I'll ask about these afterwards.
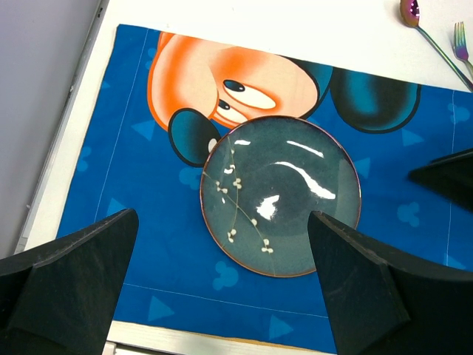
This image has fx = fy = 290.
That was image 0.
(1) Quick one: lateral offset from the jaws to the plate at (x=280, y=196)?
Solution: Right by 0.070 meters
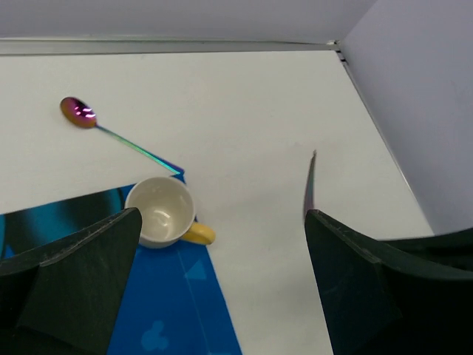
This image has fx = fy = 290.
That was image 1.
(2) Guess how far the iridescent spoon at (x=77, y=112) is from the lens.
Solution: About 0.425 meters
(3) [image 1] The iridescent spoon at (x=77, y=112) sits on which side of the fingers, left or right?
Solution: Left
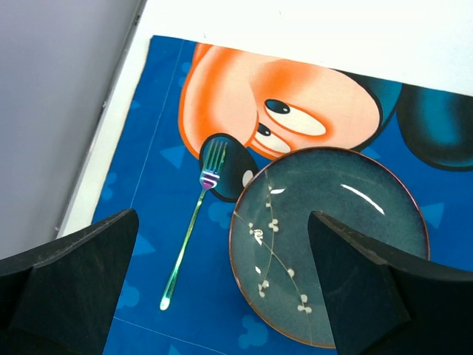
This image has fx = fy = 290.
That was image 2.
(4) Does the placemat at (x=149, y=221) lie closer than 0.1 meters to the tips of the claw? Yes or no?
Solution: No
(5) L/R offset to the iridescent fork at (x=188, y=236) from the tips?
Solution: Left by 0.050 meters
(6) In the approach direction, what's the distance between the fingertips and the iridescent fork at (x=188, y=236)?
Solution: About 0.088 meters
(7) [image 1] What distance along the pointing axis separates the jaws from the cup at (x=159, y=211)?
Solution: About 0.150 meters
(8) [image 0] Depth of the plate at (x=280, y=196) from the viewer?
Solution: About 0.396 meters
